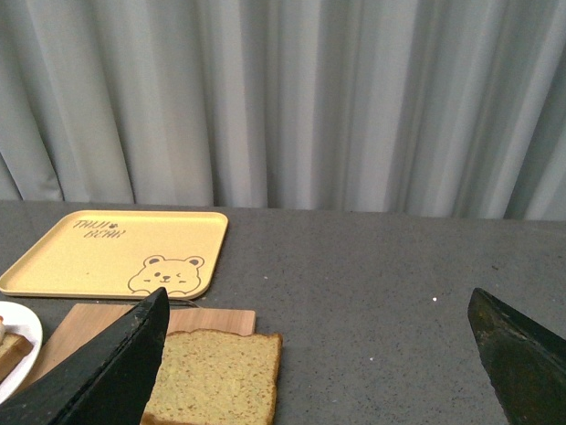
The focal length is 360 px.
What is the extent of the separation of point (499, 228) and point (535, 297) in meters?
0.189

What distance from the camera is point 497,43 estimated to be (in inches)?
22.56

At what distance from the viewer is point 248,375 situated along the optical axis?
0.369 metres

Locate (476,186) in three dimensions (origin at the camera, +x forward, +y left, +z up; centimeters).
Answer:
(71.4, -38.0, 5.0)

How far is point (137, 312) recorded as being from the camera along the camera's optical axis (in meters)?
0.085

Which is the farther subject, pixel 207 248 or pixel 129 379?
pixel 207 248

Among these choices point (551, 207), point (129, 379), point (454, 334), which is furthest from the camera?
point (551, 207)

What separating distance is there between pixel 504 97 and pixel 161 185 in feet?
2.120

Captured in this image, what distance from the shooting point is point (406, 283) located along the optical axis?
532 millimetres

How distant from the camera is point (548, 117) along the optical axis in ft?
2.059

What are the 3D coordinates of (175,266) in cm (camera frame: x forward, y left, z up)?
(55.7, 16.5, -8.3)

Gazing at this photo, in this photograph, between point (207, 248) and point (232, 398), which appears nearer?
point (232, 398)

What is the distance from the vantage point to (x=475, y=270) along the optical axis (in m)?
0.561

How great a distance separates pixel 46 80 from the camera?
620 mm

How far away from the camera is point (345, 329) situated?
1.497 ft

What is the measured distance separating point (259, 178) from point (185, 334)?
374mm

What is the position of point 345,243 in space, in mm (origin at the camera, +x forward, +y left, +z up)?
(624, -107, -53)

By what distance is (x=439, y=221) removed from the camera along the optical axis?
0.692 metres

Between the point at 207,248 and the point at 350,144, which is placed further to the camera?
the point at 350,144

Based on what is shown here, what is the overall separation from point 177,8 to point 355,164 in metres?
0.405

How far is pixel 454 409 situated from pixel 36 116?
2.627 feet

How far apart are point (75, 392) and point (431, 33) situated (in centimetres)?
68.0

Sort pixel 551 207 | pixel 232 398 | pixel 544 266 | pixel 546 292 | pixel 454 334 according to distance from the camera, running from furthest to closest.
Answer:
1. pixel 551 207
2. pixel 544 266
3. pixel 546 292
4. pixel 454 334
5. pixel 232 398
